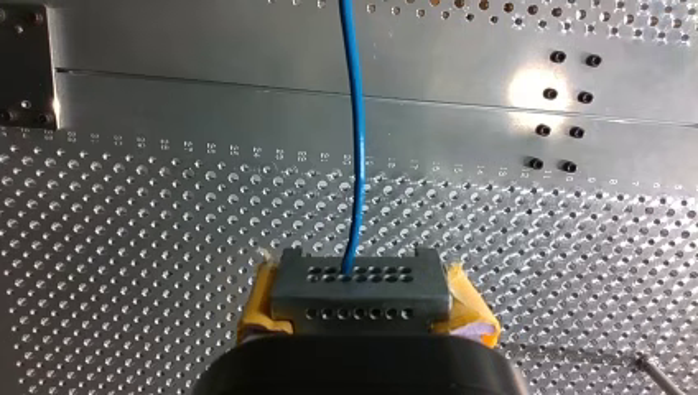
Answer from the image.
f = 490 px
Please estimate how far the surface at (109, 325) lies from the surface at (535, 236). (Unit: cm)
Best guess: 42.2 cm.
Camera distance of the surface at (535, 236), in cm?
It's 46.3 cm away.
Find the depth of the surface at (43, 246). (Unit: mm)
462 mm from the camera.
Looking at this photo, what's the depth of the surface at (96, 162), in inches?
Depth: 17.3 in.
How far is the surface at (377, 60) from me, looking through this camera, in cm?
Estimated at 41.4 cm.
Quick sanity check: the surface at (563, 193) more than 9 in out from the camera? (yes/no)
yes
